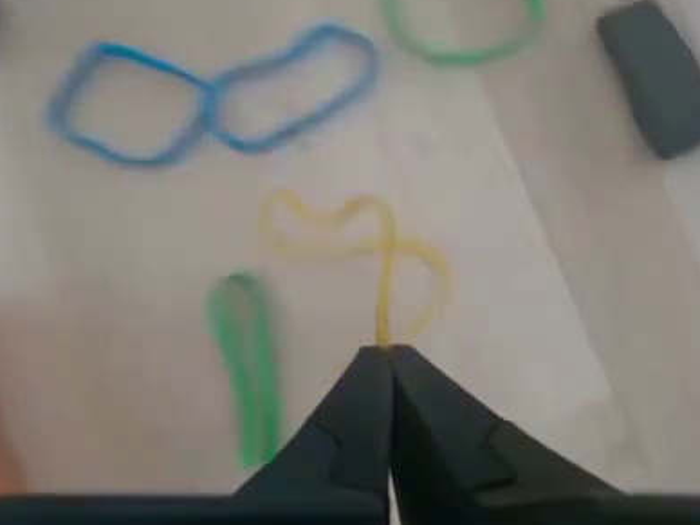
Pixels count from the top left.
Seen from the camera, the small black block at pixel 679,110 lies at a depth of 8.3 in.
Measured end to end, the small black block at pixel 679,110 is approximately 2.3 in.
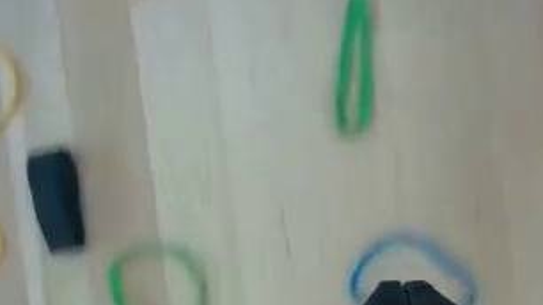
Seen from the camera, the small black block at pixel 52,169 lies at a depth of 12.5 in.
